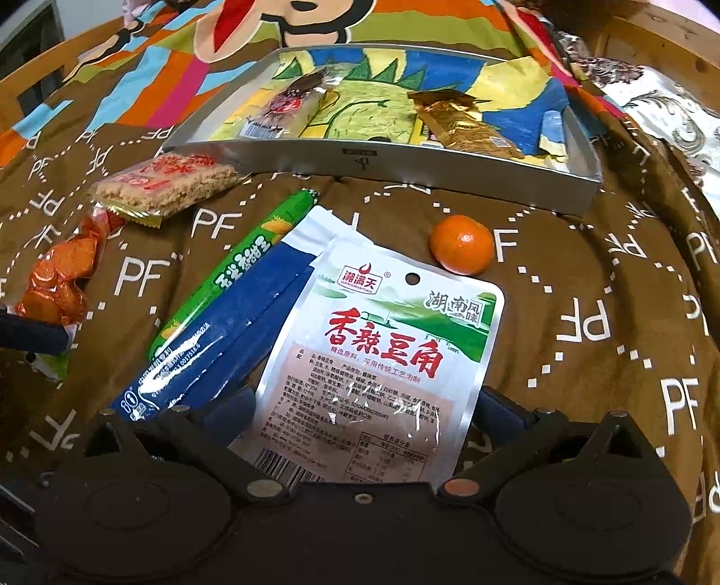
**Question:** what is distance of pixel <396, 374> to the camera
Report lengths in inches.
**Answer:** The camera is 6 inches from pixel <396, 374>.

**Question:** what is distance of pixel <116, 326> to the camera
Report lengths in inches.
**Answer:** The camera is 6 inches from pixel <116, 326>.

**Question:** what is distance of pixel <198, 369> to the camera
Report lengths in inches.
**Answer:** The camera is 5 inches from pixel <198, 369>.

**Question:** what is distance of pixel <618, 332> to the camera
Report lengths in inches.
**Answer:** The camera is 5 inches from pixel <618, 332>.

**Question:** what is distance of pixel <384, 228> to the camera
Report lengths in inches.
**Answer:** The camera is 7 inches from pixel <384, 228>.

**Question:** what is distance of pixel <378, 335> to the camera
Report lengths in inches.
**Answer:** The camera is 6 inches from pixel <378, 335>.

